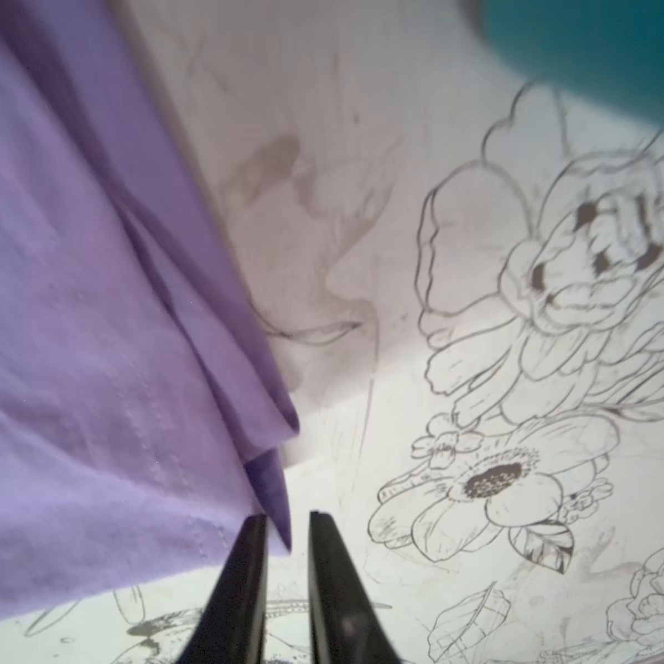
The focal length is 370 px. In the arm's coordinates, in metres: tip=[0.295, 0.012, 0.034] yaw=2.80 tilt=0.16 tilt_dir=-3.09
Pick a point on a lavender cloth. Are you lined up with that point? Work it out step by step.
Lavender cloth: pixel (29, 411)
Going straight down, the gripper lands at: (279, 462)
Error right in the picture: about -0.059 m
Error up in the picture: about 0.033 m
Picture right, in the arm's axes = (cos(yaw), sin(yaw)) = (cos(2.80), sin(2.80)) = (-0.942, 0.335)
Picture up, in the arm's axes = (-sin(yaw), cos(yaw)) = (-0.335, -0.942)
Move = error right * picture right + error up * picture up = -0.059 * (-0.942, 0.335) + 0.033 * (-0.335, -0.942) = (0.045, -0.051) m
Goal = tip + move = (0.295, 0.012) + (0.045, -0.051) = (0.340, -0.039) m
Distance to move = sqrt(0.045^2 + (-0.051)^2) = 0.068 m
Lined up (within 0.02 m)? 0.068 >= 0.02, so no
